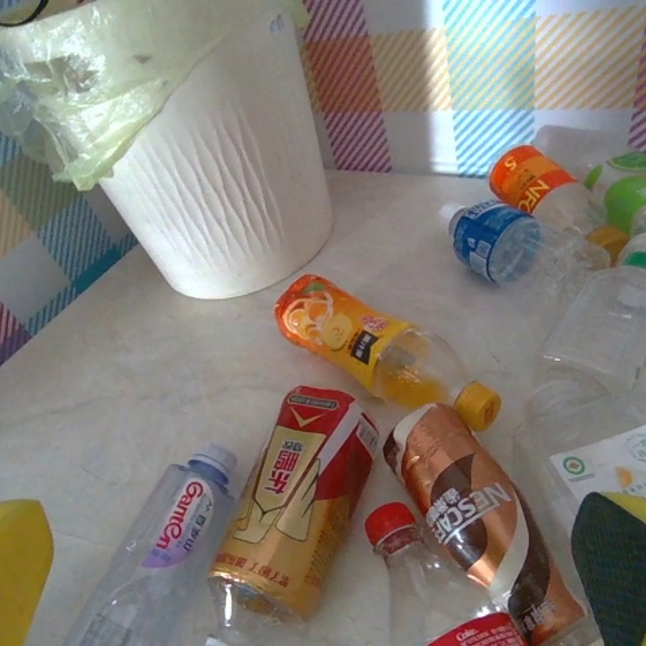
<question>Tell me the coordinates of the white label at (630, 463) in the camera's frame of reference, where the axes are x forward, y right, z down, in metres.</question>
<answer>(0.287, 0.179, 0.076)</answer>
